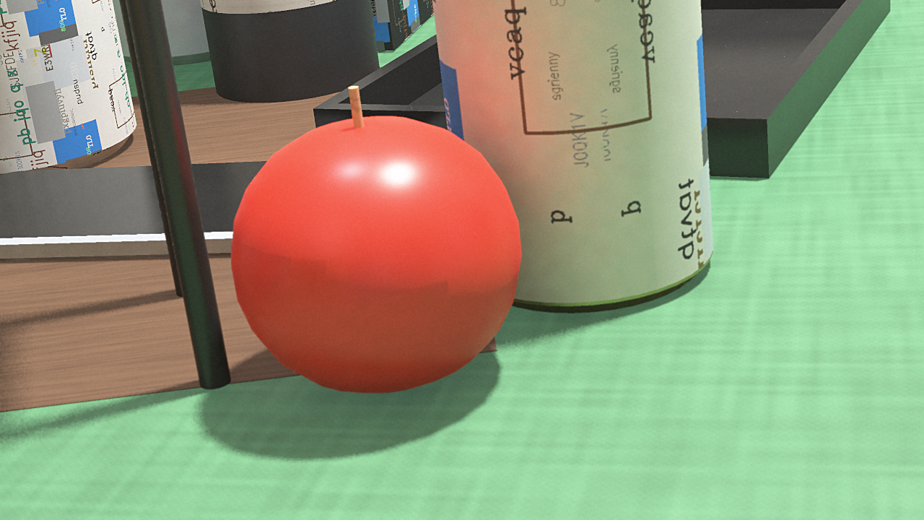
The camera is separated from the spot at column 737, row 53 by 0.646 metres.
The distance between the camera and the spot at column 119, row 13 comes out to 0.748 metres.
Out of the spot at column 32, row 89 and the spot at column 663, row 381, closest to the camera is the spot at column 663, row 381.
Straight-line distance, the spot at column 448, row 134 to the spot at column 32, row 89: 0.259 metres.
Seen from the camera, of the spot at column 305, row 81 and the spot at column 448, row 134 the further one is the spot at column 305, row 81.
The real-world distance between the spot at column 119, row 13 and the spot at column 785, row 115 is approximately 0.366 metres.
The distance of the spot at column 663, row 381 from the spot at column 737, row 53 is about 0.299 metres.
